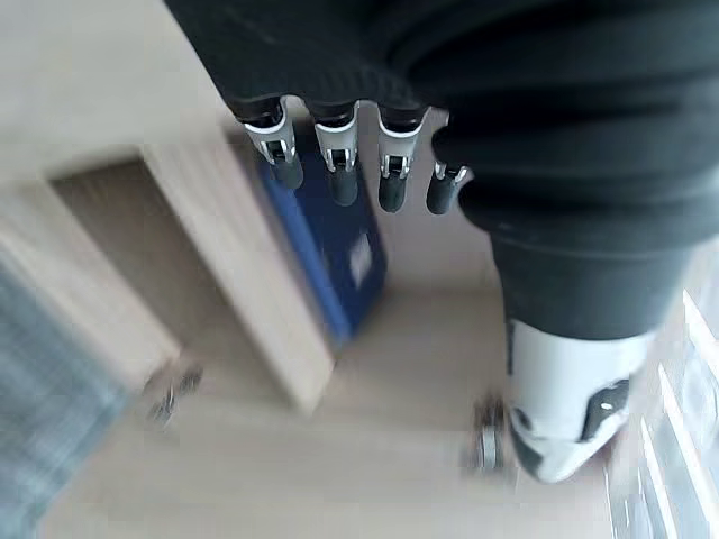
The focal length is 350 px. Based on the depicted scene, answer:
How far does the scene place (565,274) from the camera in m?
0.06

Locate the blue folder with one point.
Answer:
(337, 253)

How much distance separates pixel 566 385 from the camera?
0.260 feet

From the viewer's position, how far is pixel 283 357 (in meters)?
0.50

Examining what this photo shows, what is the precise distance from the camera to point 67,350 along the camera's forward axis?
0.64m

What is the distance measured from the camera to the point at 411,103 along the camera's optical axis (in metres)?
0.08

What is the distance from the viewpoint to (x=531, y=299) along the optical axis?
72 mm

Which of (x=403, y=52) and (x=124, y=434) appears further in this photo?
(x=124, y=434)

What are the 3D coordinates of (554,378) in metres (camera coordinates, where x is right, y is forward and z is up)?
(0.042, 0.080, -0.021)

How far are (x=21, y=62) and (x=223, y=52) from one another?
0.36m

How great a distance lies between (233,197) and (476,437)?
418 mm

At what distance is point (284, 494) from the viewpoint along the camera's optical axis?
0.46 meters

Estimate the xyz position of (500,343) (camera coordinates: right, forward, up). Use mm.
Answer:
(204, 537, -84)

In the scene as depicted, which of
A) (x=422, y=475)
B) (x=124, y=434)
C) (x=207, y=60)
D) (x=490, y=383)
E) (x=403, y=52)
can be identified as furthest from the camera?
(x=124, y=434)

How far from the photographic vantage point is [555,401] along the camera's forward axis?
83 mm

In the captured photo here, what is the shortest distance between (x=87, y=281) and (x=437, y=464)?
635mm

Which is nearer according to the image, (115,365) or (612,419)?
(612,419)

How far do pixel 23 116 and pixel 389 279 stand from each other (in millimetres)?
556
